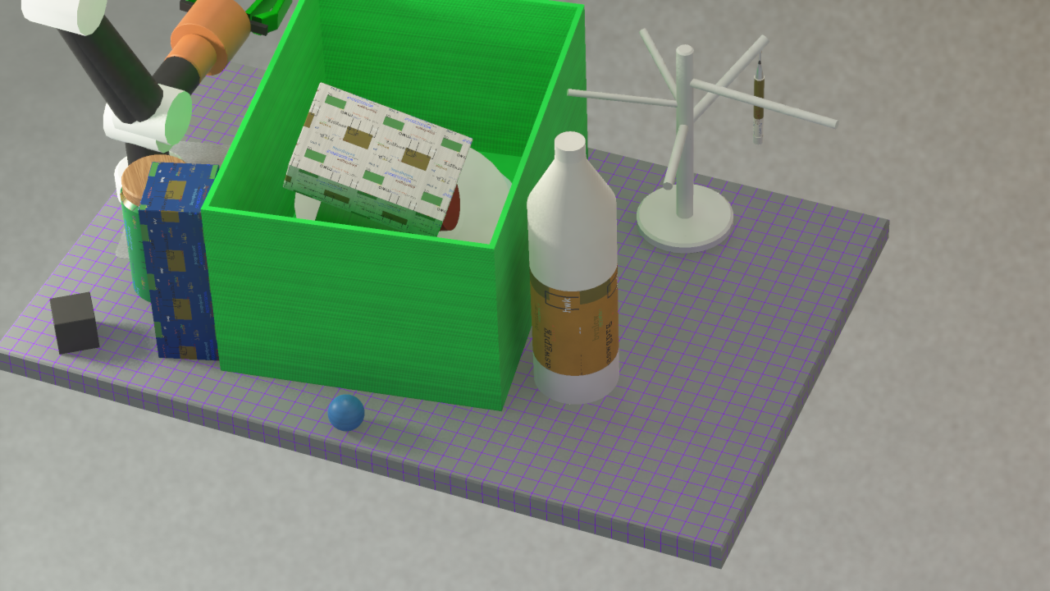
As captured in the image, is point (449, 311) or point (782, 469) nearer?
point (449, 311)

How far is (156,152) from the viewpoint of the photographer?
12.166ft

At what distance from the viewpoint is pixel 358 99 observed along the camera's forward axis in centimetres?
343.2

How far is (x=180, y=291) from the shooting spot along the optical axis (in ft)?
11.508

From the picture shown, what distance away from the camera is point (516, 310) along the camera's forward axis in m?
3.503

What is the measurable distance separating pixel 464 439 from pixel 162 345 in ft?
1.116

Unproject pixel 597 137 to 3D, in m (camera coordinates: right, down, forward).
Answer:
(0.102, -0.222, 4.835)

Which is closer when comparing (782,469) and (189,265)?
(189,265)

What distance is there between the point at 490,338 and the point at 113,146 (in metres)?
1.541

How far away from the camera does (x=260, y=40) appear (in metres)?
5.024

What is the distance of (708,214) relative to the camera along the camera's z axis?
369.6cm

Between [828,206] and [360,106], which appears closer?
[360,106]

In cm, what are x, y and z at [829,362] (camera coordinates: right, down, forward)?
(39.7, 8.7, 447.9)

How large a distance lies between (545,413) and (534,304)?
121mm

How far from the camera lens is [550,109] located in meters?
3.537

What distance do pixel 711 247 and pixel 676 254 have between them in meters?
0.039

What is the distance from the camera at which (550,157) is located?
3.567 metres
